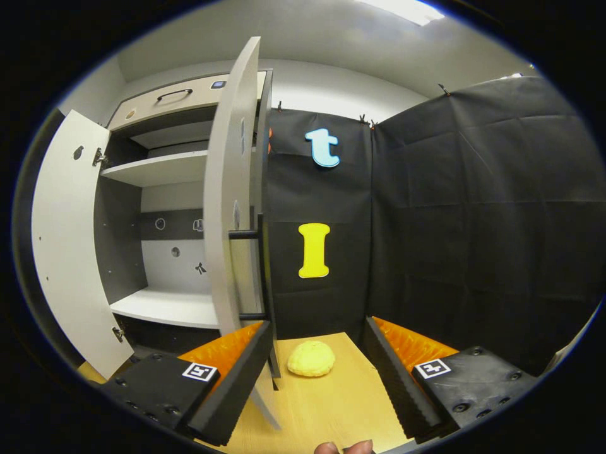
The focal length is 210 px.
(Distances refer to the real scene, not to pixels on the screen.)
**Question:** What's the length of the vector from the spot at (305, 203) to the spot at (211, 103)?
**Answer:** I'd say 70.5 centimeters.

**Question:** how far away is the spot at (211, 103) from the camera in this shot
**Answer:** That's 37.5 centimeters.

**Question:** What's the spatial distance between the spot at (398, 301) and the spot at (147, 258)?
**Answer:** Around 115.1 centimeters.

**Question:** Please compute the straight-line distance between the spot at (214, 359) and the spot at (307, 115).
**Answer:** Best guess: 127.9 centimeters.

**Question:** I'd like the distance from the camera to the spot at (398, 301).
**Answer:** Around 87.2 centimeters.

